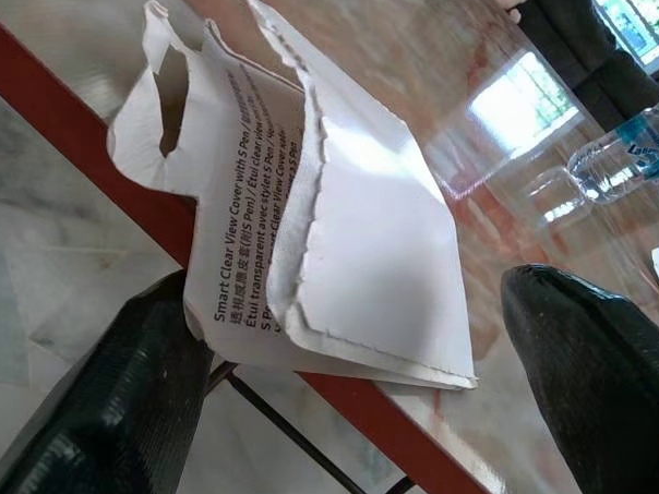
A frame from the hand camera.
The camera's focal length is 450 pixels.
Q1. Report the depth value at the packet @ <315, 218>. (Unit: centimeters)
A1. approximately 7.5 cm

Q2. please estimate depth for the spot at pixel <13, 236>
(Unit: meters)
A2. approximately 0.763 m

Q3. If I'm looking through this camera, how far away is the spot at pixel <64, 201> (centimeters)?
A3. approximately 83.0 cm

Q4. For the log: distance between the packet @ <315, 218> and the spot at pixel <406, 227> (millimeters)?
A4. approximately 44 mm

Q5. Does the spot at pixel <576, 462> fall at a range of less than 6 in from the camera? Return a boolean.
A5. true

